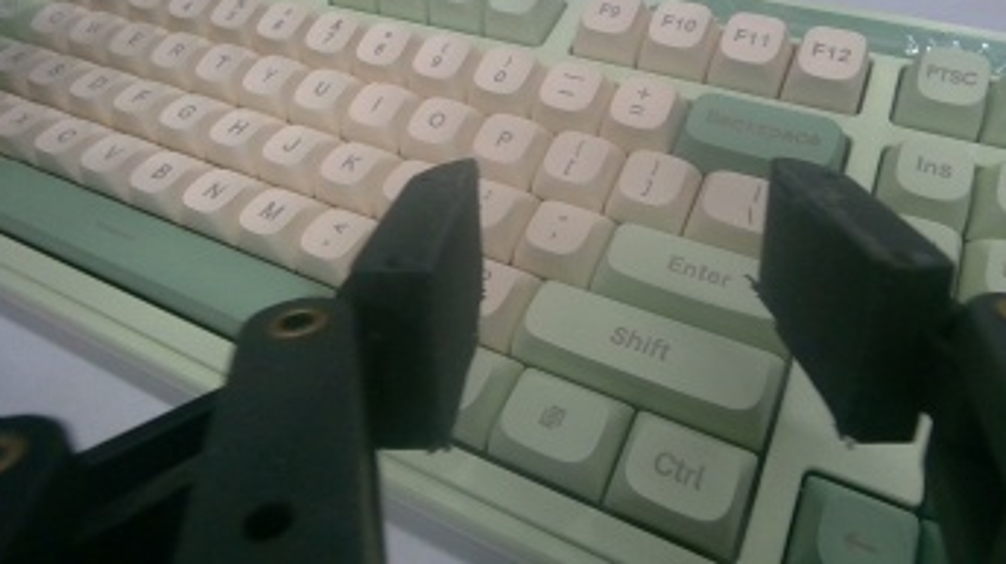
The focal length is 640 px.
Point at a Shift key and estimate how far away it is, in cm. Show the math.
Position in the image: (659, 363)
Endpoints: (528, 313), (774, 406)
Apparent span = √((774 − 528)² + (406 − 313)²) = 263 px
True span ≈ 4.8 cm
Distance from the camera = focal length × true span ÷ apparent span = 640 × 4.8 ÷ 263 = 11.7 cm
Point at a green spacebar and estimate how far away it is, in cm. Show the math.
Position in the image: (179, 270)
Endpoints: (123, 287), (152, 216)
Apparent span = √((152 − 123)² + (287 − 216)²) = 77 px
True span ≈ 1.8 cm
Distance from the camera = focal length × true span ÷ apparent span = 640 × 1.8 ÷ 77 = 15.0 cm
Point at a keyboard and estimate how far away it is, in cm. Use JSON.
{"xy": [223, 74], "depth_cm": 18.0}
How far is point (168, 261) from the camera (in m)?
0.14
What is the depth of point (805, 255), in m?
0.09
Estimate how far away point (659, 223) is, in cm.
13.9
